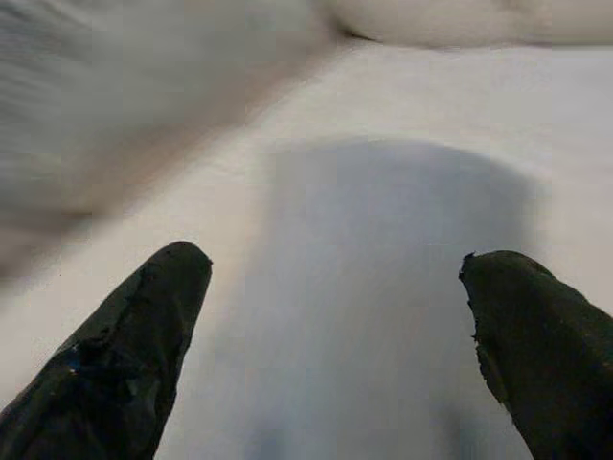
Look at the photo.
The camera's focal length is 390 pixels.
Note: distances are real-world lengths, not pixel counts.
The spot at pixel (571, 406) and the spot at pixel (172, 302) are 7 cm apart.
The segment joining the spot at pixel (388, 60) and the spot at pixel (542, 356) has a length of 90 cm.
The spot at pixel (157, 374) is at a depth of 7 cm.
